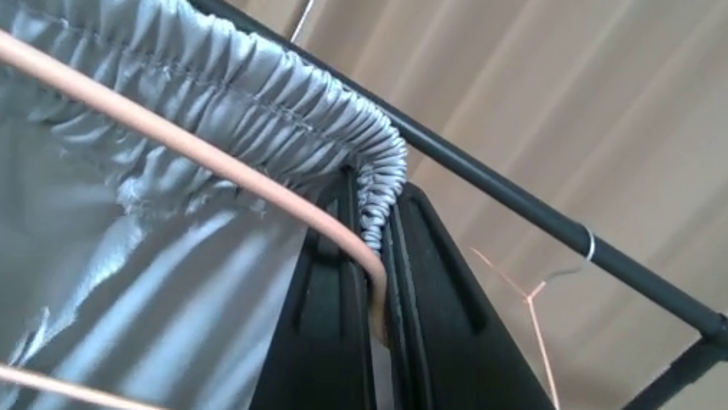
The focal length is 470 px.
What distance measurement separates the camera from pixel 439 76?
2.012ft

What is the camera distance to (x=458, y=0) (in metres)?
0.559

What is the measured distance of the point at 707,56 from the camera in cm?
53.6

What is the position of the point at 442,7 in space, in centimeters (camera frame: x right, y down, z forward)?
(9.4, -23.7, 56.7)

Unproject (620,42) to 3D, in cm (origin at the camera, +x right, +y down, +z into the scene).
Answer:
(29.2, -18.5, 54.5)

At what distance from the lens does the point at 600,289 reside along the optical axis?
2.306 ft

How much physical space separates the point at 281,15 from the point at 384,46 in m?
0.141

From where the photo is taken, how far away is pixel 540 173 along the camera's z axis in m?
0.646

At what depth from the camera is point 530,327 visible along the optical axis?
29.52 inches

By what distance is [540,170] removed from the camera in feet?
2.123

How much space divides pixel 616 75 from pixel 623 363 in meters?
0.457

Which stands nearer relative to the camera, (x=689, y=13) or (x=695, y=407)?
(x=689, y=13)

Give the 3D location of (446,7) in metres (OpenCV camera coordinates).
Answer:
(0.099, -0.236, 0.566)

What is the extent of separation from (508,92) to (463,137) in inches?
3.23

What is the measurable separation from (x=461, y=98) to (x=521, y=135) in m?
0.094

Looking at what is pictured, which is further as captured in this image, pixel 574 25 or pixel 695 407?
pixel 695 407

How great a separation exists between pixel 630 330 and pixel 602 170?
272 mm

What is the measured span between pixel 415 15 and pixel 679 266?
0.504 metres

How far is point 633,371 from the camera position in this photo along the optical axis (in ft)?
2.462

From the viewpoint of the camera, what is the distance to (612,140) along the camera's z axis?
600 mm
